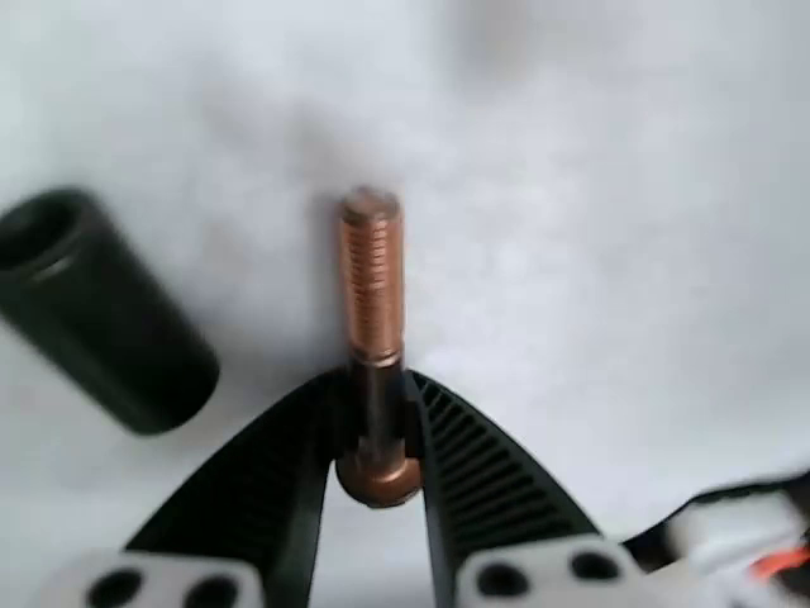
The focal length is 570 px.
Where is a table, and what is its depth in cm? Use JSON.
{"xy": [608, 189], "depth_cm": 9.9}
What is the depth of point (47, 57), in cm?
6.6
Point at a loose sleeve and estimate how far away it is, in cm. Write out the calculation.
Location: (103, 312)
Endpoints: (10, 209), (178, 425)
Apparent size = sqrt((178 - 10)^2 + (425 - 209)^2) = 274 px
True size: about 4.0 cm
Depth = focal length * true size / apparent size = 570 * 4.0 / 274 = 8.3 cm
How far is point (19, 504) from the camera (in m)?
0.12
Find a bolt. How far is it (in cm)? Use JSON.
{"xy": [371, 272], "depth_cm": 9.4}
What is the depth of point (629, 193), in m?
0.10
